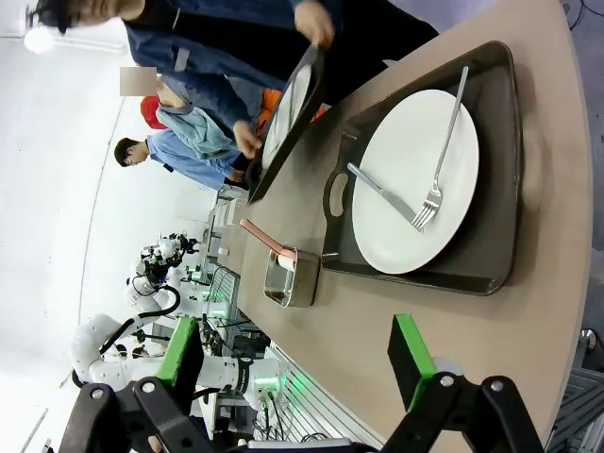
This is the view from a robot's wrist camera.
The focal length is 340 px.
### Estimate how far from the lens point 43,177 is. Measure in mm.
About 3663mm.

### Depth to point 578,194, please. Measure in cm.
About 23cm.

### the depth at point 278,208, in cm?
About 102cm.

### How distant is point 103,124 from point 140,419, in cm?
About 497cm.

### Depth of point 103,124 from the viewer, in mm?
About 3968mm.

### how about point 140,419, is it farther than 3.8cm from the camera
Yep.

